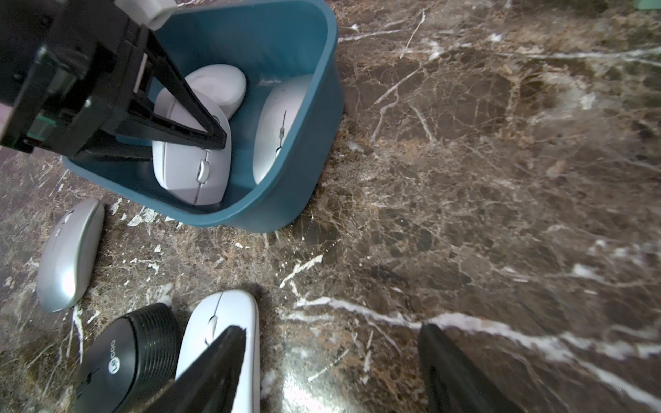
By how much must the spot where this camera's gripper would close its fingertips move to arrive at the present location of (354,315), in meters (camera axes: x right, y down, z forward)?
(0.016, 0.014, 0.053)

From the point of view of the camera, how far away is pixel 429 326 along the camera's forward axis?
0.295ft

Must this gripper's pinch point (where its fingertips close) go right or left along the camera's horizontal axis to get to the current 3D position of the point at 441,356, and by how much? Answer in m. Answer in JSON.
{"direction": "right", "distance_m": 0.037}

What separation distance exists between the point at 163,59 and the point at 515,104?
23.4 cm

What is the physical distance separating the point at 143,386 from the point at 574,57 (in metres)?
0.36

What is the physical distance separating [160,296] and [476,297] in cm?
24.2

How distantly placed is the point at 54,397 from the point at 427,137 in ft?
1.23

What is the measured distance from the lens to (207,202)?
0.633 ft

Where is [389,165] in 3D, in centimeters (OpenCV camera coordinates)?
(4.6, -2.9, 17.3)

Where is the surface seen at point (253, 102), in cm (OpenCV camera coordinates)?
(-7.7, -10.2, 24.2)

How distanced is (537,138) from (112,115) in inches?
9.71

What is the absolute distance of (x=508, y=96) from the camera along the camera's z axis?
161 mm

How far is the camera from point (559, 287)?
0.12 meters

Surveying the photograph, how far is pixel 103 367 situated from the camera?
158 mm

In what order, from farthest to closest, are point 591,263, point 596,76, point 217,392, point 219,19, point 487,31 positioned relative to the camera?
point 219,19 > point 487,31 > point 596,76 > point 591,263 > point 217,392

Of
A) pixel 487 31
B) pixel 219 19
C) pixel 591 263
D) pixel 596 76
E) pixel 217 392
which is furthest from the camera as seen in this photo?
pixel 219 19

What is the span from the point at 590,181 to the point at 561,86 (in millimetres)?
65

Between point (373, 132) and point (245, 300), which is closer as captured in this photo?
point (245, 300)

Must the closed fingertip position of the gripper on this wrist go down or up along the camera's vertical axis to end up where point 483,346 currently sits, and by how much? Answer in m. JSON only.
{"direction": "down", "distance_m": 0.018}

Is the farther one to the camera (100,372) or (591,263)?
(100,372)

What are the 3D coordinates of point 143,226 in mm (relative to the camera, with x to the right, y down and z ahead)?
(-190, 18, 237)

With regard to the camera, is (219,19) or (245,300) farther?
(219,19)

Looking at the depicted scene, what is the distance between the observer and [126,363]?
154 millimetres

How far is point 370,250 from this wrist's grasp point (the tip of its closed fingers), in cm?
7.2

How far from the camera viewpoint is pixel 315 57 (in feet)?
0.64

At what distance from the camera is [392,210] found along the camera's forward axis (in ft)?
0.53

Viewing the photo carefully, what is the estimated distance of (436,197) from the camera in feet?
0.51
